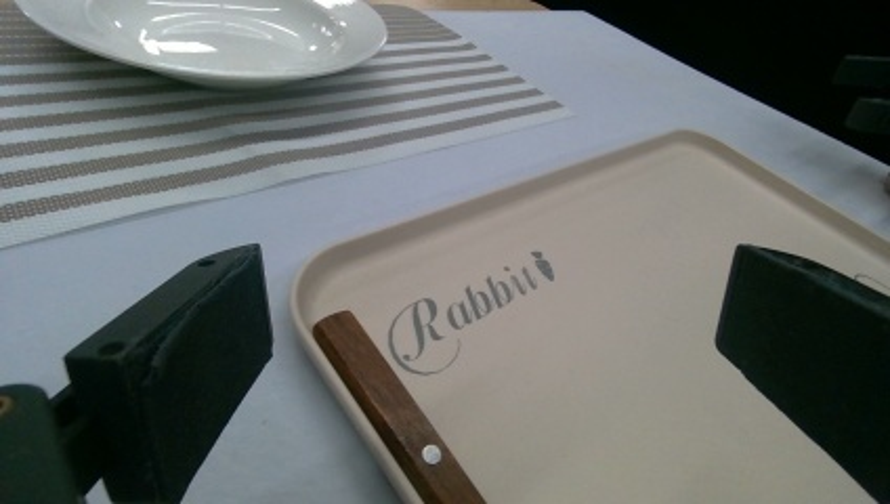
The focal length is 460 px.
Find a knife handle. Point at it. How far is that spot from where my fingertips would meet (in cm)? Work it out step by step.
Where the fingertips would meet: pixel (485, 260), depth: about 11.2 cm
Knife handle: pixel (393, 414), depth: about 14.5 cm
Ahead = object depth - fingertip depth = 14.5 - 11.2 = 3.3 cm
Right of the fingertips: about -2.6 cm
Down from the fingertips: about 5.0 cm
Total distance = sqrt(ahead^2 + right^2 + down^2) = sqrt(3.3^2 + (-2.6)^2 + 5.0^2) = 6.5 cm
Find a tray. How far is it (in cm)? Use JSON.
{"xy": [630, 347], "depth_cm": 20.6}
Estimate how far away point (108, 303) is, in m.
0.165
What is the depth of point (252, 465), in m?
0.138
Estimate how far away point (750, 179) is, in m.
0.356
